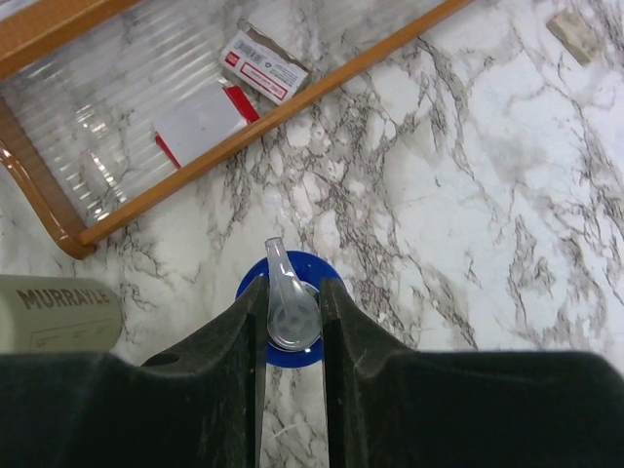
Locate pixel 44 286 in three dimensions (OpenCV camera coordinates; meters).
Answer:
(-0.166, 0.031, 0.234)

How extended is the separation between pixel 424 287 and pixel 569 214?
15.1cm

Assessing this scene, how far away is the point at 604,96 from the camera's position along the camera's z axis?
0.360 m

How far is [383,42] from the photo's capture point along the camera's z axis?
321 mm

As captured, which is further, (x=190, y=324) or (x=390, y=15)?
(x=390, y=15)

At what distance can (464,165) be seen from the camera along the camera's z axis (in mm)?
343

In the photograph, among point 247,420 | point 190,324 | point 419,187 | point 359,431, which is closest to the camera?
point 359,431

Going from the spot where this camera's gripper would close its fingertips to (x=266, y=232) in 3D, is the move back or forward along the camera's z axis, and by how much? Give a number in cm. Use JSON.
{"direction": "forward", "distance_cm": 17.6}

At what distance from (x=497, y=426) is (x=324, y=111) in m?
0.336

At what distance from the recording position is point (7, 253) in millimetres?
312

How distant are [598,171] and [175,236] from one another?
15.08 inches

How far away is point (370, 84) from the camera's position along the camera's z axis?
0.347 m

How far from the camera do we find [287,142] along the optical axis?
0.336m

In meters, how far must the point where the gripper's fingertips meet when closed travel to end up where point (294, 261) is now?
0.033

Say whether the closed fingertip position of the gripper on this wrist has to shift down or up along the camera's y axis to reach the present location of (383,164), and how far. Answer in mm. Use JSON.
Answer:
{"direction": "up", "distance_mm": 81}

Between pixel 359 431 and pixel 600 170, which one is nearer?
pixel 359 431

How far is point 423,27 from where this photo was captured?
329 millimetres

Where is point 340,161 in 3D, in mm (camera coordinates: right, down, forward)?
(23, -65, 337)

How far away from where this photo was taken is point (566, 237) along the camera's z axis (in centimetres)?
33.9

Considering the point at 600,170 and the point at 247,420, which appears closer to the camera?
the point at 247,420

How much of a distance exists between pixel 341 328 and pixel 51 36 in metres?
0.188

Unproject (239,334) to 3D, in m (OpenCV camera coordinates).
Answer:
(-0.017, 0.023, 0.089)

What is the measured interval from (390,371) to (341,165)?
1.001 feet

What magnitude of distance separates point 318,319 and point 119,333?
0.229 metres

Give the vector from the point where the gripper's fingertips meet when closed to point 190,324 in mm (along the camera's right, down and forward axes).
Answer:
(-94, 54, 163)

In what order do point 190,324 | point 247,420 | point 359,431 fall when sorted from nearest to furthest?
point 359,431 → point 247,420 → point 190,324

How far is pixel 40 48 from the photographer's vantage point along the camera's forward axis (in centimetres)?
17.4
